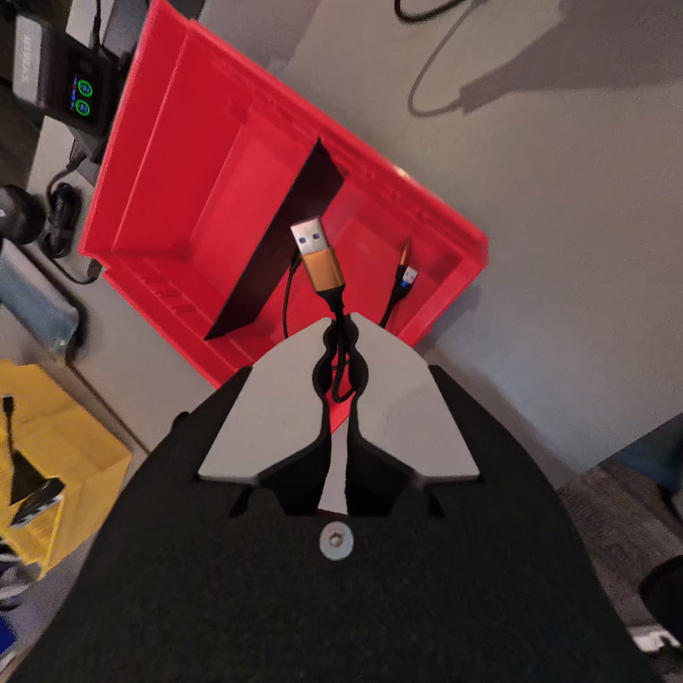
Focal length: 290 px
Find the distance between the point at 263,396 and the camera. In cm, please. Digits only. 8.3
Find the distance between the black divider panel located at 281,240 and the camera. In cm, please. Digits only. 25.9
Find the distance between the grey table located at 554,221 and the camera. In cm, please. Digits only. 23.3
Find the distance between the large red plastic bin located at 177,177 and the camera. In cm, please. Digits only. 28.6
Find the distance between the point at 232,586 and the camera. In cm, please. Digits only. 4.4
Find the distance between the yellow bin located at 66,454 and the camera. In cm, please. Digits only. 42.4
